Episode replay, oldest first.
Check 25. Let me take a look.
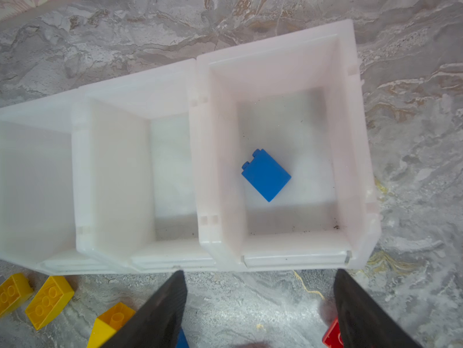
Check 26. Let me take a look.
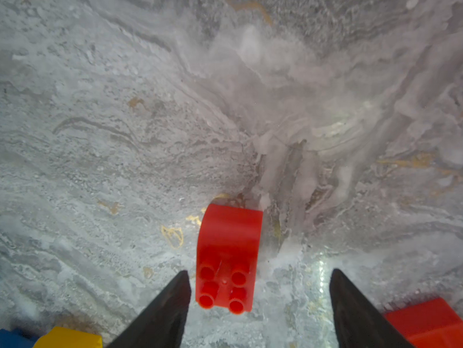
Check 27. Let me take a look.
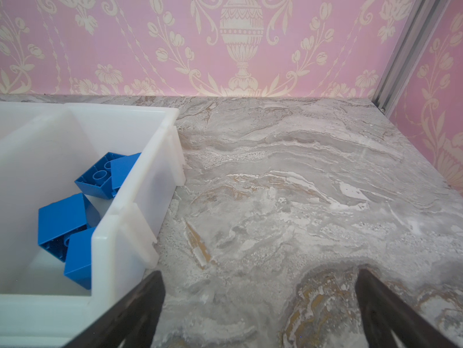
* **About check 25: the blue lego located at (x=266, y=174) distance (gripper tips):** 104 millimeters
